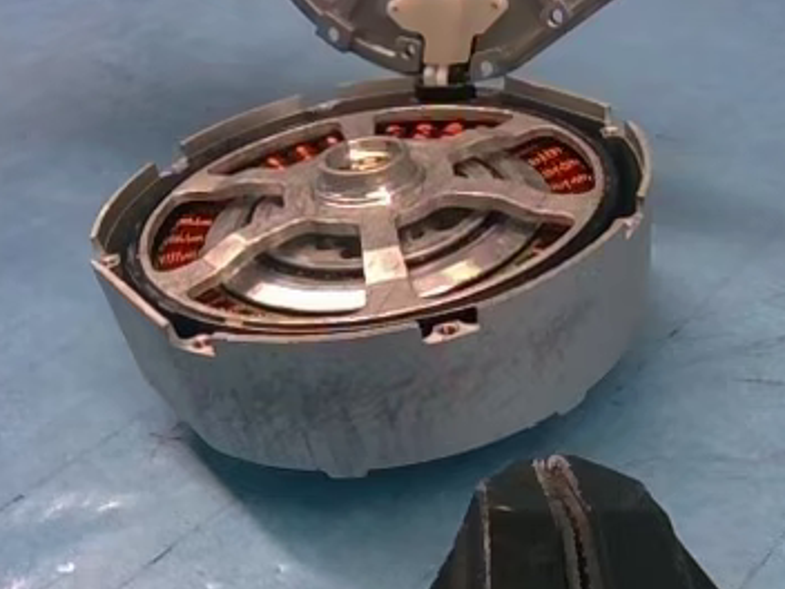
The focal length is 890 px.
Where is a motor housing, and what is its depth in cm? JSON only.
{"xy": [389, 333], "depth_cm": 12.3}
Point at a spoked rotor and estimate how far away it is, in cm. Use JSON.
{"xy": [371, 217], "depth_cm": 15.3}
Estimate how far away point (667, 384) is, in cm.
15.8
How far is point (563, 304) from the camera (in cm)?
13.3
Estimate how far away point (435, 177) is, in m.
0.160
